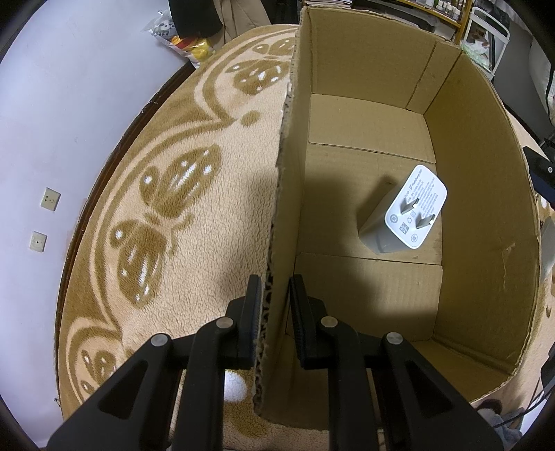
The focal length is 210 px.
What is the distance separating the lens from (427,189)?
0.105 meters

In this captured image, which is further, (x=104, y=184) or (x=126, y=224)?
(x=104, y=184)

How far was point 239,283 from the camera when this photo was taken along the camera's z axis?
174 millimetres

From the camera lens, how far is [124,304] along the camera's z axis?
190mm

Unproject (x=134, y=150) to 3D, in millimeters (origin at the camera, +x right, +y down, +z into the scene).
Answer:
(-210, -113, 254)

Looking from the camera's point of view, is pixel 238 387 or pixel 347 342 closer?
pixel 347 342

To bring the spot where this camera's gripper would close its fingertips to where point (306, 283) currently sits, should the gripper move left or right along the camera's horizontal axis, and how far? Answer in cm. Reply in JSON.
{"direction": "right", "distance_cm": 2.4}

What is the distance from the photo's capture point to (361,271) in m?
0.157

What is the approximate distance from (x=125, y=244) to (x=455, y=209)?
1.130 ft

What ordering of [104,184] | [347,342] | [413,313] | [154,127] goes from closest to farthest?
1. [347,342]
2. [413,313]
3. [154,127]
4. [104,184]

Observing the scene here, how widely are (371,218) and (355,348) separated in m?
0.106

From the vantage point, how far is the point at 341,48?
0.130 m

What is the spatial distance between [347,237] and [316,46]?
16.9cm

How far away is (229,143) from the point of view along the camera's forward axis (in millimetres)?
217

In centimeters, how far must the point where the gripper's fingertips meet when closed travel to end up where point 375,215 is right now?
8.1

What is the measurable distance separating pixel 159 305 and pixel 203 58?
41.88 inches

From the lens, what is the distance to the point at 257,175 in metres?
0.198

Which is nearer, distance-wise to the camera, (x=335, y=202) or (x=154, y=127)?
(x=335, y=202)

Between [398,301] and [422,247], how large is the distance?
52mm

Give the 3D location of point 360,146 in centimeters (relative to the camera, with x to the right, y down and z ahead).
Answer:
(7.9, -7.4, 17.8)

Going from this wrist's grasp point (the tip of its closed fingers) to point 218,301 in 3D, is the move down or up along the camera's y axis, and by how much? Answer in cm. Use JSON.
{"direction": "down", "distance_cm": 3.0}

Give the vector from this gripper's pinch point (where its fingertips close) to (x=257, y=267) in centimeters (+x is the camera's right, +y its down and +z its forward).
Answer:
(-1.4, -0.1, 4.3)

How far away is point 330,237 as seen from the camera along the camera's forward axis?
0.541 feet

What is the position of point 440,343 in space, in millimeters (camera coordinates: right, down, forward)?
(142, 100, 121)

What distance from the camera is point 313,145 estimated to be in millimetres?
184

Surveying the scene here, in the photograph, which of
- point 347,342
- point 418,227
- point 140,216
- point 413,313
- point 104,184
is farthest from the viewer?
point 104,184

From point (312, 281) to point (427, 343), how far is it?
12.5 centimetres
